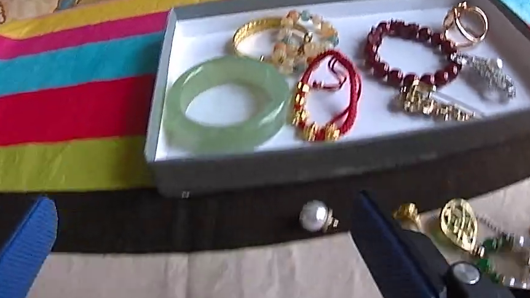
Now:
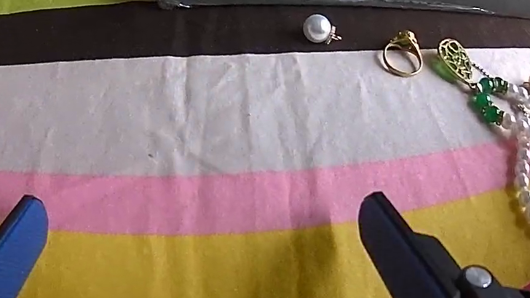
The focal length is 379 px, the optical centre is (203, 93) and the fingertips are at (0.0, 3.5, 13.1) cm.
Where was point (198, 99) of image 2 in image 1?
out of view
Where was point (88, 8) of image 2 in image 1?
[98, 194]
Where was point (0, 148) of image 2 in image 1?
out of view
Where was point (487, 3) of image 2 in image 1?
[500, 135]
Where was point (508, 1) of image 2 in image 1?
[522, 125]
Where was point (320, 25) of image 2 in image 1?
[316, 213]
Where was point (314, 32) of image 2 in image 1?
[310, 221]
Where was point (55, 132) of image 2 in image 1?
out of view
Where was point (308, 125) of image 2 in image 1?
out of view
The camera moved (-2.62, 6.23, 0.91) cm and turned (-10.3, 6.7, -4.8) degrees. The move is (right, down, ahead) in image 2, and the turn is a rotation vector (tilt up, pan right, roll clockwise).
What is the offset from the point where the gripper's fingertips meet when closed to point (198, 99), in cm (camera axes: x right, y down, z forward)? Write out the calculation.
Same point in image 1: out of view, so can't triangulate
Depth by eye ≈ 15.9 cm
Right of the camera = (x - centre x) × depth / focal length = (198 - 203) × 15.9 / 379 = -0.2 cm
Down from the camera = (y - centre y) × depth / focal length = (99 - 93) × 15.9 / 379 = 0.3 cm
Offset = (right, down, depth) - fingertips = (-0.2, 0.3, 15.9) - (0.0, 3.5, 13.1) = (-0.2, -3.2, 2.8) cm
Would closing now pinch that exact spot? no
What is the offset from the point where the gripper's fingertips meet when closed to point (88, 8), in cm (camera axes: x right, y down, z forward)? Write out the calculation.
Same point in image 1: (98, 194)
Lens distortion: too large to triangulate
Depth by eye ≈ 20.2 cm
Right of the camera ≈ -6.4 cm
Down from the camera ≈ -4.7 cm
Offset = (right, down, depth) - fingertips = (-6.4, -4.7, 20.2) - (0.0, 3.5, 13.1) = (-6.4, -8.2, 7.1) cm
Would closing now pinch that exact spot? no
